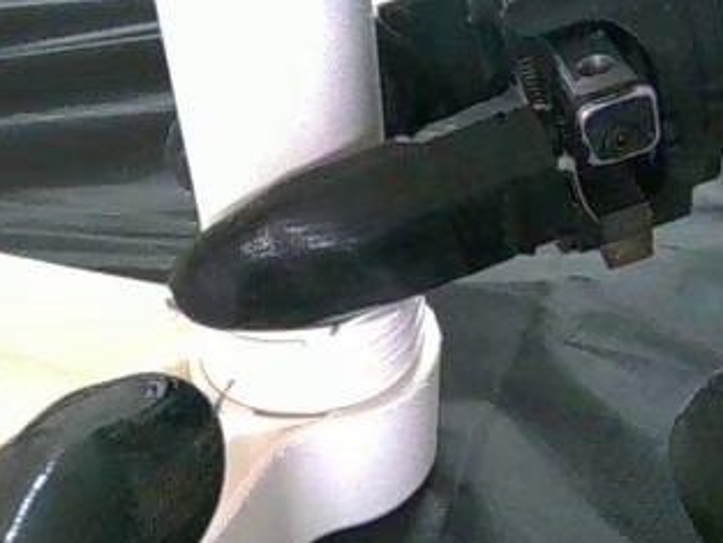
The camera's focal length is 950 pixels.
- Need the farther of pixel <17, 456> and pixel <391, 363> from the camera.
(A) pixel <17, 456>
(B) pixel <391, 363>
- (B) pixel <391, 363>
- Camera distance of pixel <266, 428>?
(A) 12.6 cm
(B) 8.1 cm
(C) 5.2 cm
(D) 19.6 cm
- (D) 19.6 cm
- Along the optical axis, what's the offset from pixel <160, 403> to pixel <315, 15>?
(A) 3.8 cm
(B) 6.9 cm
- (B) 6.9 cm
- Estimate depth: pixel <204, 128>.
(A) 9.7 cm
(B) 17.1 cm
- (B) 17.1 cm
- How far does the camera sit from pixel <373, 532>?
(A) 12.9 cm
(B) 22.1 cm
(C) 37.9 cm
- (B) 22.1 cm
- How far would I have to move to get from pixel <315, 15> to pixel <160, 403> in a straight line?
(A) 8.9 cm
(B) 17.2 cm
- (A) 8.9 cm
- Measure how far pixel <391, 363> and pixel <204, 128> are from each other.
(A) 3.4 cm
(B) 11.6 cm
(C) 6.3 cm
(D) 1.8 cm
- (C) 6.3 cm
